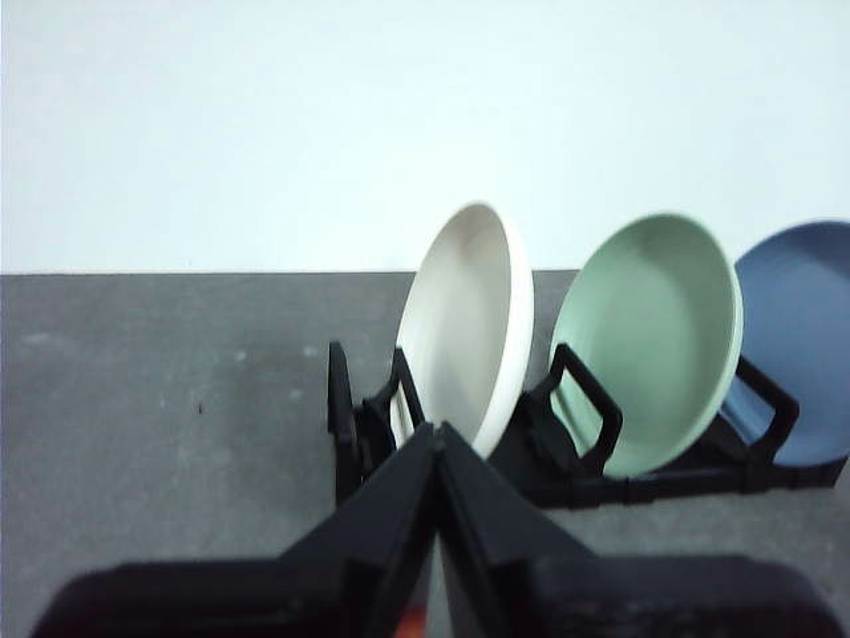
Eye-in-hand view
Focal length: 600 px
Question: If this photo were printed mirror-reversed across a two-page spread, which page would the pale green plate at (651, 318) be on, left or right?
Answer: left

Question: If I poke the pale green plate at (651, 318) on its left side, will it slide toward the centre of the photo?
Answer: no

